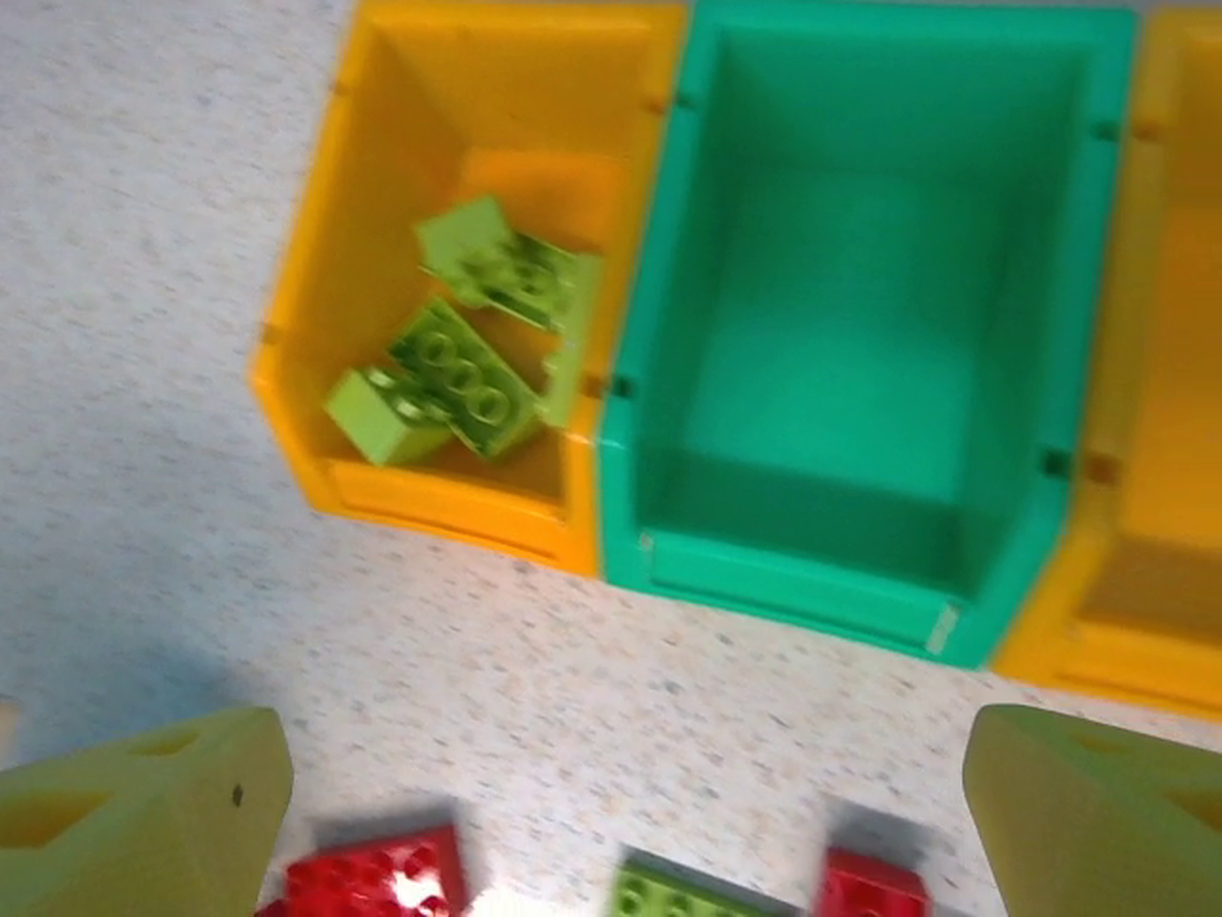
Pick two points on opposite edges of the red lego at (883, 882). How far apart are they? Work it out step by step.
Actual size ~ 3.1 cm
Endpoints: (821, 882), (921, 882)
Size in the image = 921 - 821 = 100 px
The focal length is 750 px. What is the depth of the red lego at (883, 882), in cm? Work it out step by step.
Depth = focal length * actual size / size in the image = 750 * 3.1 / 100 = 23.2 cm
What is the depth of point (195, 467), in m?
0.340
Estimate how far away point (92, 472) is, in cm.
35.4
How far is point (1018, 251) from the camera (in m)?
0.236
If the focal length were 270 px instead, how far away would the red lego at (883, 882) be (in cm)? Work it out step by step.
Depth = focal length * actual size / size in the image = 270 * 3.1 / 100 = 8.4 cm
